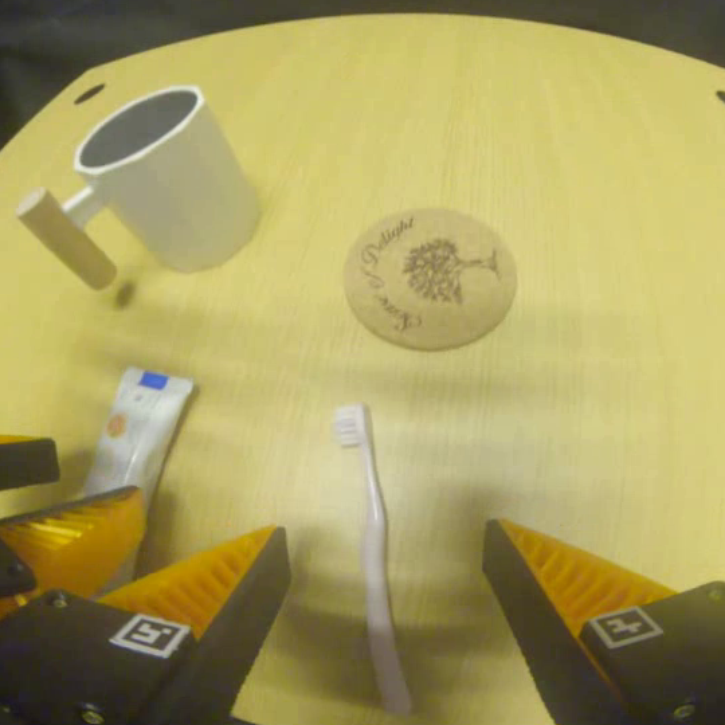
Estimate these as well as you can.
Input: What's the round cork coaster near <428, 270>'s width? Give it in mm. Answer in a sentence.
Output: The true width of the round cork coaster near <428, 270> is 101 mm.
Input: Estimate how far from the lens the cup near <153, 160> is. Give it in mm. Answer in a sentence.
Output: The depth of the cup near <153, 160> is 178 mm.
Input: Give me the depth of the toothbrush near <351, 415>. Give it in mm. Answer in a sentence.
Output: Looking through the camera, the toothbrush near <351, 415> is about 224 mm away.
